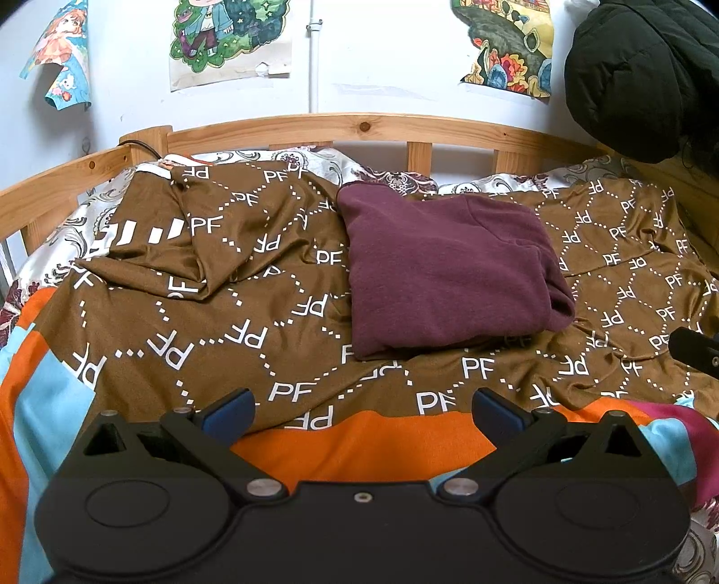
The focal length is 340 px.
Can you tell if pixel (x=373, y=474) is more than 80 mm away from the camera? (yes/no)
yes
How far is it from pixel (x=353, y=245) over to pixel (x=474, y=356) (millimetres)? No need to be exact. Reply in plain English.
They're about 158 mm apart.
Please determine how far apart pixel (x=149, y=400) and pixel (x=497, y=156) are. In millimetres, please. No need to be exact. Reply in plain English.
705 mm or so.
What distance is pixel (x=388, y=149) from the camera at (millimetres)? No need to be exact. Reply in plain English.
Roughly 594 mm.
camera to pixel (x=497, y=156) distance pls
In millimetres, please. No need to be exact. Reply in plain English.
Somewhere near 607 mm.
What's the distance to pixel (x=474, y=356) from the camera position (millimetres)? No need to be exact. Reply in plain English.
That's 302 mm.
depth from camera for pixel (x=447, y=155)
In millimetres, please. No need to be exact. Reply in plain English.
Pixel (x=447, y=155) sits about 615 mm away.
